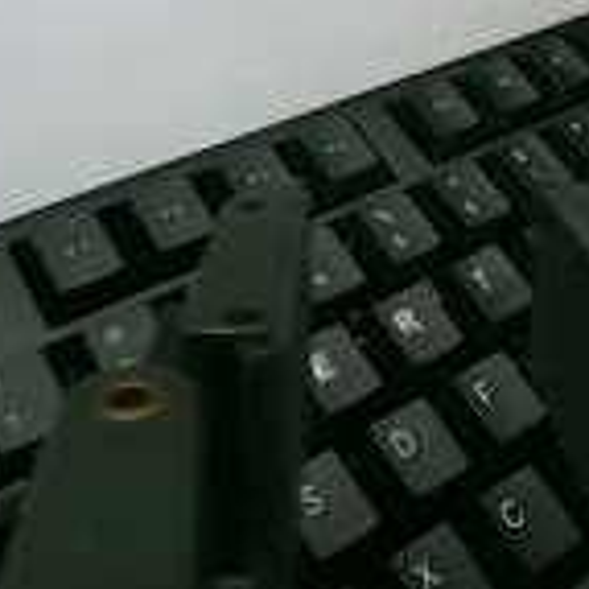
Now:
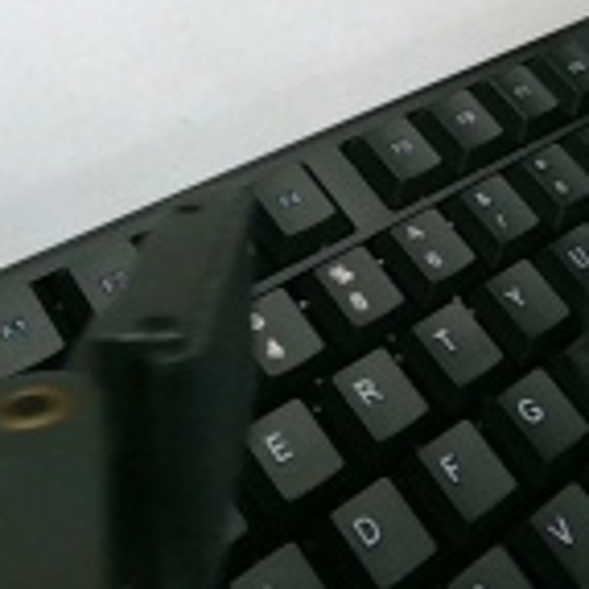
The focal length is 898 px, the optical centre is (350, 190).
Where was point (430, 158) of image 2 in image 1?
[469, 117]
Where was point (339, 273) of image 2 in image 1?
[381, 215]
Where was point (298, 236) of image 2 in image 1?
[343, 181]
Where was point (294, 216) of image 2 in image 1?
[339, 162]
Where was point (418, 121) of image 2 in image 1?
[458, 85]
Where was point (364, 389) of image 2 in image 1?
[403, 319]
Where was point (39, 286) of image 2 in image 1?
[102, 214]
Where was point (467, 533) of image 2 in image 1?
[499, 453]
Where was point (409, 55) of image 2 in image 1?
[451, 35]
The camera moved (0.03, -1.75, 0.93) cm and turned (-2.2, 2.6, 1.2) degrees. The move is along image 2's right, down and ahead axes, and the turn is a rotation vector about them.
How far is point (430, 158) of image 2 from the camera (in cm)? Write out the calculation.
Same point in image 1: (469, 117)
Lens distortion: small
Corrected for the turn = (469, 117) rotated by (2.2, -2.6, -1.2) degrees = (426, 81)
Parallax in y = 81 − 158 = -77 px
Pixels from centre = 81 − 190 = -109 px
Depth = (focal length × move down − pixels from centre × move ahead) / parallax = (898 × (-1.75) − (-109) × 0.93) / (-77) = (-1571.5 − (-101.37)) / (-77) = -1470.13 / (-77) = 19.1 cm
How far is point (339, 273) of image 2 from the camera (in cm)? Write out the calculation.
Same point in image 1: (381, 215)
Lens distortion: small
Corrected for the turn = (381, 215) rotated by (2.2, -2.6, -1.2) degrees = (340, 180)
Parallax in y = 180 − 273 = -93 px
Pixels from centre = 180 − 190 = -10 px
Depth = (focal length × move down − pixels from centre × move ahead) / parallax = (898 × (-1.75) − (-10) × 0.93) / (-93) = (-1571.5 − (-9.3)) / (-93) = -1562.2 / (-93) = 16.8 cm
